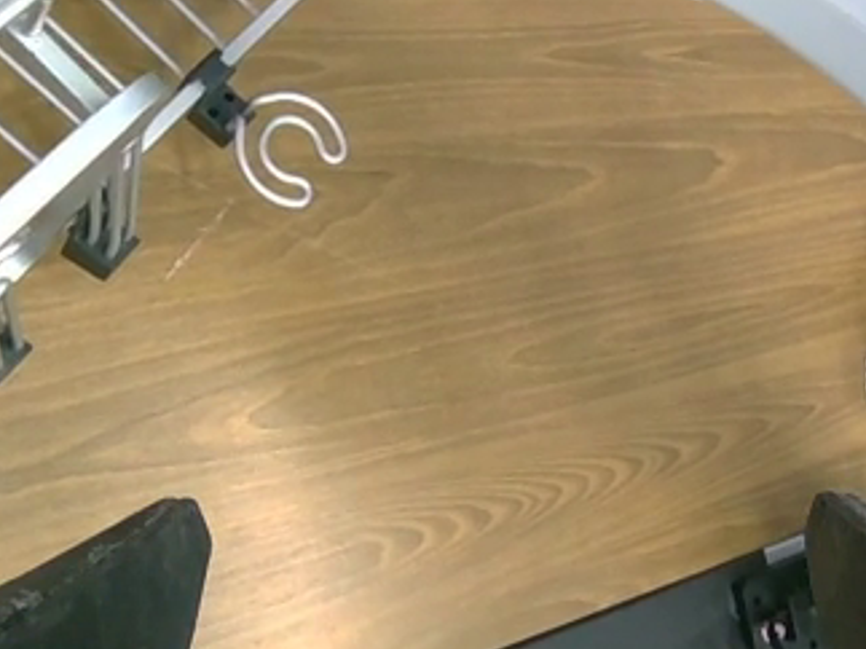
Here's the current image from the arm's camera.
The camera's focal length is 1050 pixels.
Input: Along the approach direction, how far must the gripper still advance to reach the white hook at pixel (282, 186), in cm? Leave out the unit.
Output: 32.1
Input: What's the fingertip-to-target distance if the target is the dish rack at pixel (20, 124), in cm? Leave out the unit.
Output: 37.4
Input: How far to the left or right of where the gripper is pointing is the white hook at pixel (282, 186), in cm? Leave out the unit. Count right as positive.
Output: -11.0
